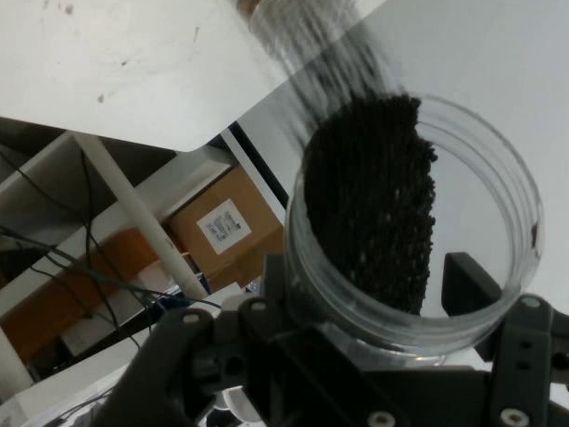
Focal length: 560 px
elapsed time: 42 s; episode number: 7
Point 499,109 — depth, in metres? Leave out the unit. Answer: 0.791
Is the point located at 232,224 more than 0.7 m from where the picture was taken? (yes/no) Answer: yes
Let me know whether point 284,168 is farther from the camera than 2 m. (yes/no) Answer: no
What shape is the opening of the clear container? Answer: round
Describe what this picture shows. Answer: Dark granules are falling into a clear jar held by a black gripper, with a white surface, cables and a brown box with a white label behind it.
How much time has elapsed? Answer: The elapsed time is 42 s.
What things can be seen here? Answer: clear jar, dark granules, gripper, box, cables, white tabletop
